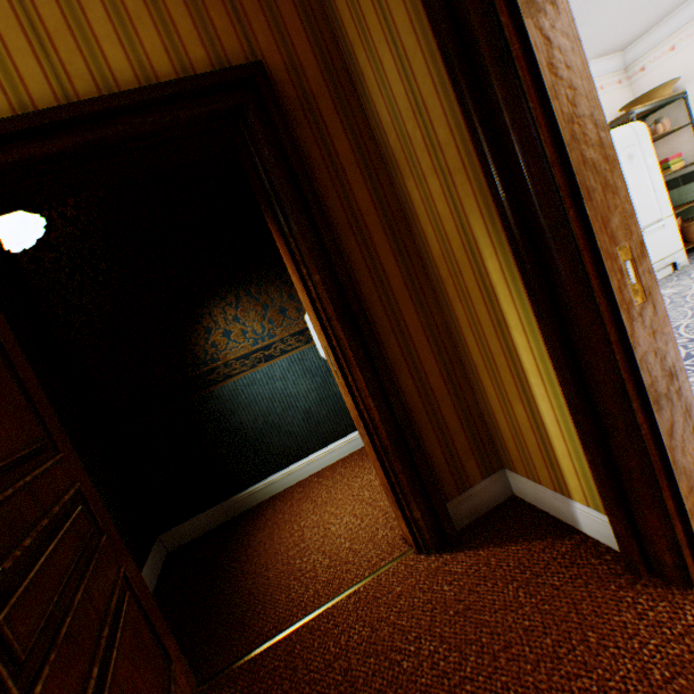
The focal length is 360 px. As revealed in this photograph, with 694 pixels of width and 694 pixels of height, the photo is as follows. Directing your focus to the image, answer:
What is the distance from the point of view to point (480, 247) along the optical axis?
4.82 ft

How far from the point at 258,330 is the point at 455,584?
2404 millimetres

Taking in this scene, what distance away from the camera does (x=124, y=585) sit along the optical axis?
4.68 feet

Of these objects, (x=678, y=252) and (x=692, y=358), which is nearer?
(x=692, y=358)

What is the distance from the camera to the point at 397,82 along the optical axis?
1505mm

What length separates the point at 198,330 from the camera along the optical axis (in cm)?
313

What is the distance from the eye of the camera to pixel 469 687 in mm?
1226

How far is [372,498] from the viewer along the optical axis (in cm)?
257

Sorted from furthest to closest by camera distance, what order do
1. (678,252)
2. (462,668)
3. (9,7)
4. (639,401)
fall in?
(678,252) > (9,7) > (462,668) > (639,401)

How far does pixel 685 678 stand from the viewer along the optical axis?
3.39ft

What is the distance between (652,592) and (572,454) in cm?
49

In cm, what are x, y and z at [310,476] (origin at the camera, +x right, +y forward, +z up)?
(-34, 337, -119)

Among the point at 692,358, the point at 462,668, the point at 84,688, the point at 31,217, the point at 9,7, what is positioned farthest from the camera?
the point at 692,358

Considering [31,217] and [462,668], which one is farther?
[31,217]

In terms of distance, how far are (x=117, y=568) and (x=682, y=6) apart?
27.3 ft

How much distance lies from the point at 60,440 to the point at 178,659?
108 cm

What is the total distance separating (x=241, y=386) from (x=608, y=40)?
657 centimetres

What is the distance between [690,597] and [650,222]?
5.15 metres

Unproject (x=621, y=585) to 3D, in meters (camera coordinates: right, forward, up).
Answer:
(1.01, 1.34, -0.87)

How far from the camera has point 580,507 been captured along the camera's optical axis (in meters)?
1.58

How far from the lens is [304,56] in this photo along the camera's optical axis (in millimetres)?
1721

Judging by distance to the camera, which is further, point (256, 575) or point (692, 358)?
point (692, 358)

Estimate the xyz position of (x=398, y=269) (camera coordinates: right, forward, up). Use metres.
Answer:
(0.26, 1.86, 0.40)
